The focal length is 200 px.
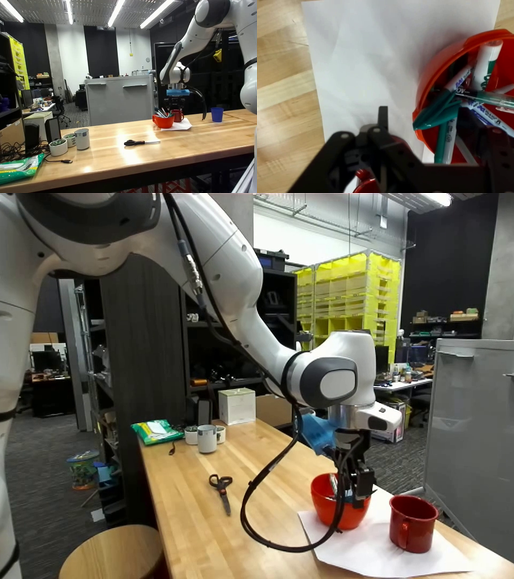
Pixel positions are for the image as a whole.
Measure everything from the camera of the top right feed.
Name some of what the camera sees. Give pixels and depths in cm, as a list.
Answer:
- pale pen [449,142]: 17.6 cm

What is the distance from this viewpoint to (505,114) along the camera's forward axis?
0.212 meters

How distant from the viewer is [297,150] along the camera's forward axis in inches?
11.61

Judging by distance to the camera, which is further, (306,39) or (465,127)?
(306,39)

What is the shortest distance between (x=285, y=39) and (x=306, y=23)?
3.2 cm

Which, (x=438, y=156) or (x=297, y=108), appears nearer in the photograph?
(x=438, y=156)

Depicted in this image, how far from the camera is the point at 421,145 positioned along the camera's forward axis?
29.7 centimetres

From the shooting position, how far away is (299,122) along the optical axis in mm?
274

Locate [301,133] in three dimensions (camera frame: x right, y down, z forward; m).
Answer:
(-0.120, 0.053, 0.282)

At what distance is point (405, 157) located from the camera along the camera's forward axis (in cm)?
9.0

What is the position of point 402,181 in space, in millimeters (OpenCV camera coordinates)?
(7, 34, 79)

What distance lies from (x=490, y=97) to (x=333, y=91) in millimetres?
181

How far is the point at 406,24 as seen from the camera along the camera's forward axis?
0.221 meters

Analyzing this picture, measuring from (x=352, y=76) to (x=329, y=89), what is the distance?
36mm

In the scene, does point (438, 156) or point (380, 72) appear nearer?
point (438, 156)

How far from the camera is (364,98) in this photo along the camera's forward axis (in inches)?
10.25

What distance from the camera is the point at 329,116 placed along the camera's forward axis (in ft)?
0.888

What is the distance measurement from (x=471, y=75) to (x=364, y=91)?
13.2cm
